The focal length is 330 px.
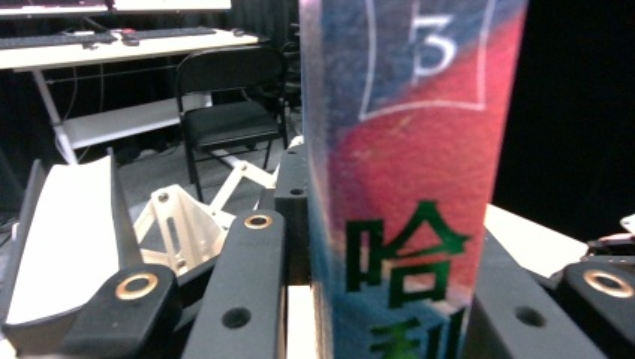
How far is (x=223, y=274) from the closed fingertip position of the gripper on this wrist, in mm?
59

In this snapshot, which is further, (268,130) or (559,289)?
(268,130)

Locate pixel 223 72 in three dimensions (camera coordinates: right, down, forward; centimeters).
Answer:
(-35.8, -41.1, 124.1)

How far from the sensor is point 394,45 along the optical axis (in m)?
0.04

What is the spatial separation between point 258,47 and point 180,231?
3.638 ft

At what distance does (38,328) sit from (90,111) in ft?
6.42

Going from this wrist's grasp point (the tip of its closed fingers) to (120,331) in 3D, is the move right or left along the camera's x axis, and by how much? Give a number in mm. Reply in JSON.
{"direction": "left", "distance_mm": 41}

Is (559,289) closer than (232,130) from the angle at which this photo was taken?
Yes

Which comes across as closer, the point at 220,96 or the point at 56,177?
the point at 56,177

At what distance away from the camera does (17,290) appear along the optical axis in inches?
5.23

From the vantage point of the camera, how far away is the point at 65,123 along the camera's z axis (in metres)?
1.56

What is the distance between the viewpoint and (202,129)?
1.41 m

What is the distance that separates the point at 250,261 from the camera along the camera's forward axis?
0.217 feet

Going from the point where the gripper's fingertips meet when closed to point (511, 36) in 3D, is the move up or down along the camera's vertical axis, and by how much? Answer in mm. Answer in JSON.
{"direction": "up", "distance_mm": 19}

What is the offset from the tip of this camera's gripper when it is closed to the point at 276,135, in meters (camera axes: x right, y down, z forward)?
(-0.192, -0.199, 1.327)

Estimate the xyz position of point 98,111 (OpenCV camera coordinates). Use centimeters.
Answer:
(-117.0, -36.6, 172.1)

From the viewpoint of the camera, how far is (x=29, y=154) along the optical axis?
1489 millimetres

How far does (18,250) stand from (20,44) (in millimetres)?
1525

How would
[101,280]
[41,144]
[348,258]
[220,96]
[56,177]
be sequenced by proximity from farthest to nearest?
[220,96] > [41,144] > [56,177] > [101,280] > [348,258]

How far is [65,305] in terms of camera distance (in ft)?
0.40

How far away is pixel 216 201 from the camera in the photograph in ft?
1.13

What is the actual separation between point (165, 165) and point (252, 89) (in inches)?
28.03

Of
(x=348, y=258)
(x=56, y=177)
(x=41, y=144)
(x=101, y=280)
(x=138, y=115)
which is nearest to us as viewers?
(x=348, y=258)

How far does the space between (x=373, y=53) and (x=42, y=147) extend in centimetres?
201.4

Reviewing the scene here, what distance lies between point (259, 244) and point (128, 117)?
199.8cm

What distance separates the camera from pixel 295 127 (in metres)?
2.14

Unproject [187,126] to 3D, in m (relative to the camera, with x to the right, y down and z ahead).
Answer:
(-0.571, -0.236, 1.431)
